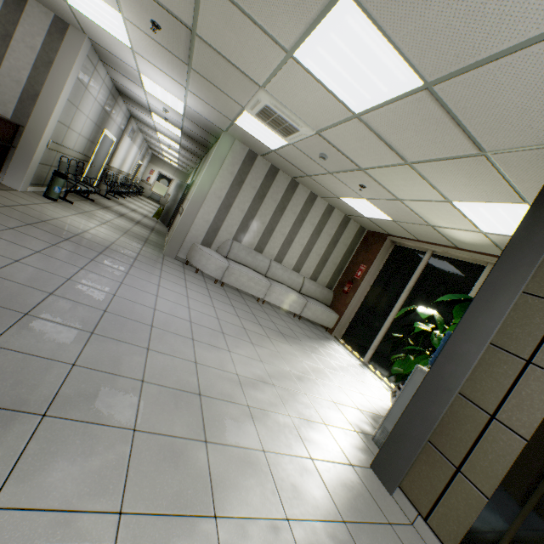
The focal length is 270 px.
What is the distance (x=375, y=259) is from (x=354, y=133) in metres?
4.66

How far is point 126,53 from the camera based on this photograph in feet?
16.6

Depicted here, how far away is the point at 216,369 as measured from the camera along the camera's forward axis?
294cm

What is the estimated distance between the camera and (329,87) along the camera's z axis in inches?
119

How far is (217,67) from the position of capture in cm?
384

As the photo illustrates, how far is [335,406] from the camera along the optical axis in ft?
11.7

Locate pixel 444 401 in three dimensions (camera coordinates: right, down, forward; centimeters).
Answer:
(151, 114, 239)

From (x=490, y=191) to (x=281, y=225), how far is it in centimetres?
488

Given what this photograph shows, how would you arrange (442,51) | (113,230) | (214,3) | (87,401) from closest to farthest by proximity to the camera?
(87,401) < (442,51) < (214,3) < (113,230)

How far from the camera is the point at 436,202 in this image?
431 cm

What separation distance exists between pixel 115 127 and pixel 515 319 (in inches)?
461

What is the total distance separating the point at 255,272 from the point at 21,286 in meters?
4.89

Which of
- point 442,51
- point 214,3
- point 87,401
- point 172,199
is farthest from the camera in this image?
point 172,199

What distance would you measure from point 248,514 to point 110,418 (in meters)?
1.03

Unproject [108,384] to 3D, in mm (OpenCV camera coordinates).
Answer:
(-1197, 824, 1990)

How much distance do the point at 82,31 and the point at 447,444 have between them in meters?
8.27

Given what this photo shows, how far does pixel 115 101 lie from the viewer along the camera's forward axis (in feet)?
27.2

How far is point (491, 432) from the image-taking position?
2.07 meters

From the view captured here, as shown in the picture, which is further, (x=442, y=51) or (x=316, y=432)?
(x=316, y=432)

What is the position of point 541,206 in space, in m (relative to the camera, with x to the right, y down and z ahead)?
(2.36, -0.58, 2.39)

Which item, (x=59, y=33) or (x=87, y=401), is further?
(x=59, y=33)

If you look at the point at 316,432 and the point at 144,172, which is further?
the point at 144,172

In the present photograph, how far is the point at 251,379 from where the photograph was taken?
3.12 m
